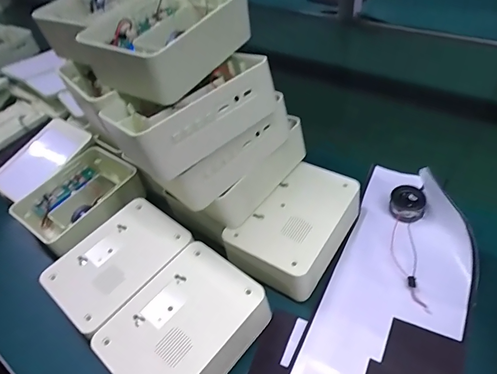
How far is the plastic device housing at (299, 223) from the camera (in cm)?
42.4
